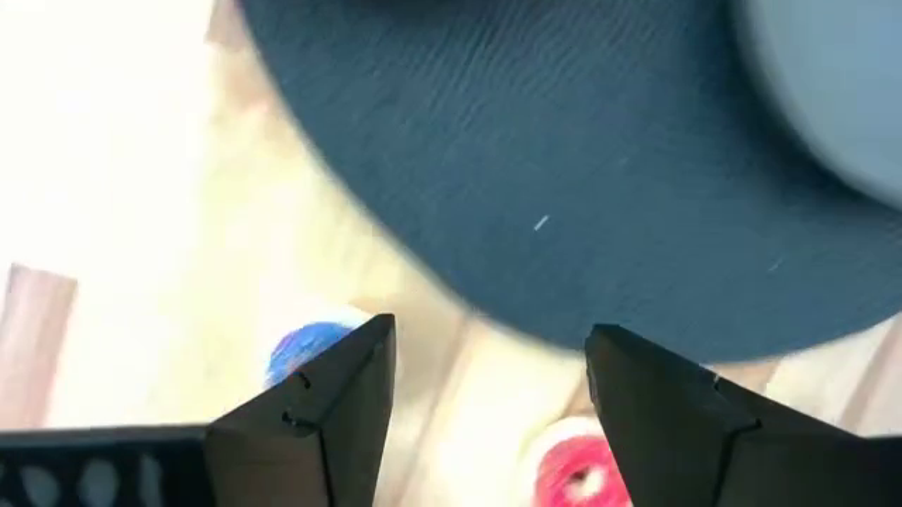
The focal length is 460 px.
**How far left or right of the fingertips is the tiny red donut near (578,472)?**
4.1 centimetres to the right.

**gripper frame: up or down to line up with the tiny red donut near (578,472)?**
Down.

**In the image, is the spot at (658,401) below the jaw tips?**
Yes.

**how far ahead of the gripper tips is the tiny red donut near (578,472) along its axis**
5.1 centimetres.

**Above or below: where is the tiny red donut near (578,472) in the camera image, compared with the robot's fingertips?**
Below.

